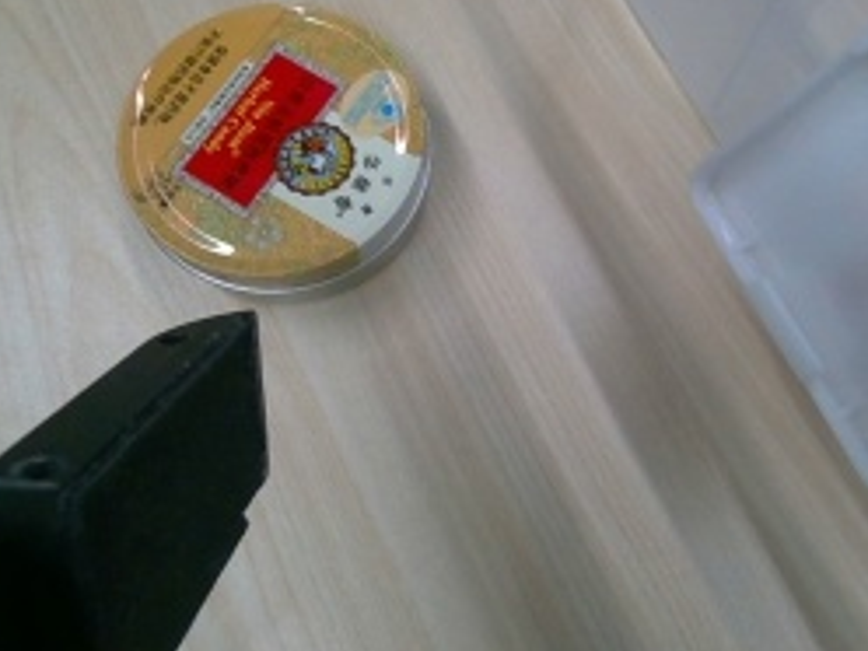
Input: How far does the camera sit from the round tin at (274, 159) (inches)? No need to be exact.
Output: Roughly 7 inches.
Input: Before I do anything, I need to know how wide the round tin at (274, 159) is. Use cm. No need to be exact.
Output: The round tin at (274, 159): about 7 centimeters.
